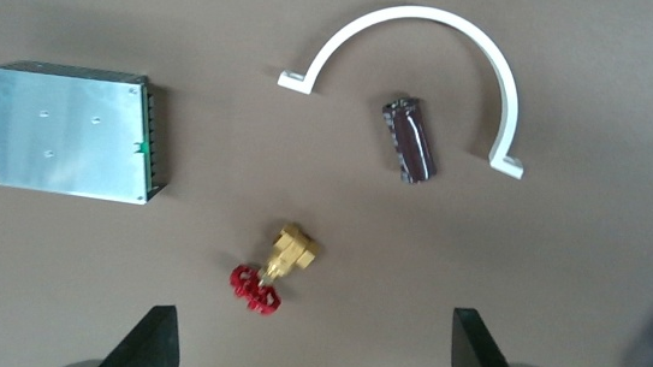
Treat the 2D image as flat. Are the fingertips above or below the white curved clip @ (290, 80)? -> Below
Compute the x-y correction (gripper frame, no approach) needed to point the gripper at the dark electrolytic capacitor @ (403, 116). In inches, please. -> Right 2.1in / up 3.0in
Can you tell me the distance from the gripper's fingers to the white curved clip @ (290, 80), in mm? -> Roughly 218mm
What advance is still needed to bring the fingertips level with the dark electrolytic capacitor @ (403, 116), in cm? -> Roughly 18.8cm
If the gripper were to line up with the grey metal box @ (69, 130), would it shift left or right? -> Left
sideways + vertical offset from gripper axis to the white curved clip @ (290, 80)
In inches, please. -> Left 1.2in / up 4.0in
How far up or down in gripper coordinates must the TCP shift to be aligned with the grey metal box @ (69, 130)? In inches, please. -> Up 2.6in
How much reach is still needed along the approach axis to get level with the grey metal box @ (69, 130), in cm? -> Roughly 20.2cm
